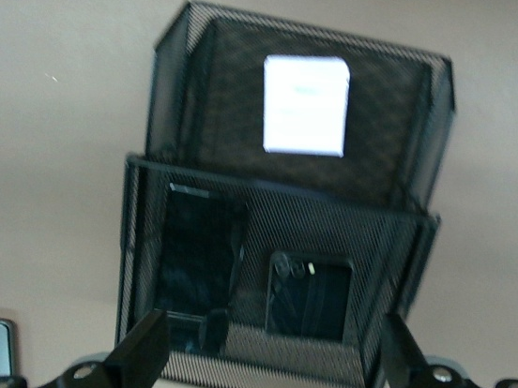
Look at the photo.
- the black phone located at (310,284)_width: 0.070 metres
- camera depth of the black phone located at (310,284): 0.310 metres
